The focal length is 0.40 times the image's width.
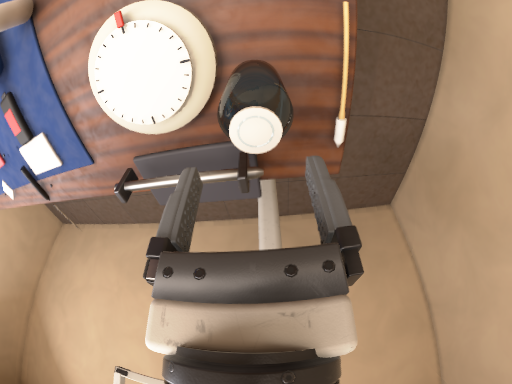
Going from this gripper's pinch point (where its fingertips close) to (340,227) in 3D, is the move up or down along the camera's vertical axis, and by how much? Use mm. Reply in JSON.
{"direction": "down", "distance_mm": 29}

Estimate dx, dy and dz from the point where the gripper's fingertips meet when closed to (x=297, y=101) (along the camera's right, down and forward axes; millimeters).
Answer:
(60, -112, 130)

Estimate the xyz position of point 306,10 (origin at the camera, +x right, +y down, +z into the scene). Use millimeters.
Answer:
(59, -213, 167)

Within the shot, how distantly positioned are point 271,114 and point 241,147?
0.119 ft

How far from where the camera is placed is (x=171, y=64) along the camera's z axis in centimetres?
19.0

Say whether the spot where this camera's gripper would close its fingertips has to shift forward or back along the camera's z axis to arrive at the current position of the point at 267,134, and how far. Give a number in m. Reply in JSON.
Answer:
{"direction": "forward", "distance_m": 0.019}

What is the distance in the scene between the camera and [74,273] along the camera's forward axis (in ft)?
4.669

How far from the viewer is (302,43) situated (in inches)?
7.86

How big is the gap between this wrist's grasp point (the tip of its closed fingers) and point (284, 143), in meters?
0.198

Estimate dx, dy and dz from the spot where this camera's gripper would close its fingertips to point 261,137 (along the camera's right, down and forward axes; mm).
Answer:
(7, -28, 21)

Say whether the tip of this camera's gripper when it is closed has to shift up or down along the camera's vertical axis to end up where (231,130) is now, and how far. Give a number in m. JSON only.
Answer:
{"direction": "up", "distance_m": 0.032}

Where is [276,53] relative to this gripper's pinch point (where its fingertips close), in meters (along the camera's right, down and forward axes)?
(0.028, -0.157, 0.081)

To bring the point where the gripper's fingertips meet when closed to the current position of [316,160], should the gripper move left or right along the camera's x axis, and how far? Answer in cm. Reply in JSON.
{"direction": "right", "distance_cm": 3.8}

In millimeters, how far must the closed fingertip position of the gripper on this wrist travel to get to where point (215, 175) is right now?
132

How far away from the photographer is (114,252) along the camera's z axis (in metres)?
1.597

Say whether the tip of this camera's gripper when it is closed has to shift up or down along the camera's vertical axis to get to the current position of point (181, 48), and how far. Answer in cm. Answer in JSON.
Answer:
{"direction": "up", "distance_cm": 14.6}

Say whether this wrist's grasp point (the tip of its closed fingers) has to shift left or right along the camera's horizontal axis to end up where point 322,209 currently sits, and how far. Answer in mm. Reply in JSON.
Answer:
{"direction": "right", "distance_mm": 34}

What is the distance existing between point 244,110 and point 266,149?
38 mm

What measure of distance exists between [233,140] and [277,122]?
3.6 cm

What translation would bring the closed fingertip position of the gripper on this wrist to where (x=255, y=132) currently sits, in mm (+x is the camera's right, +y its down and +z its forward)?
(2, -31, 18)
